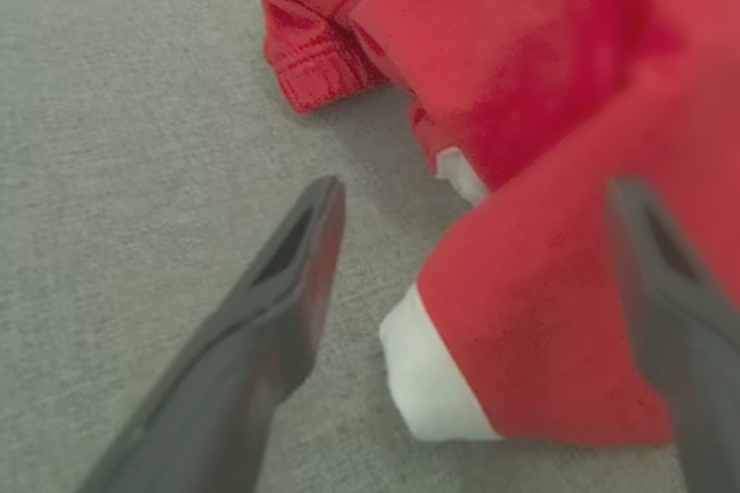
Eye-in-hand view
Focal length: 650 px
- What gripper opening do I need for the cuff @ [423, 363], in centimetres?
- About 1.5 centimeters
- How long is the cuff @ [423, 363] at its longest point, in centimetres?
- About 2.9 centimeters
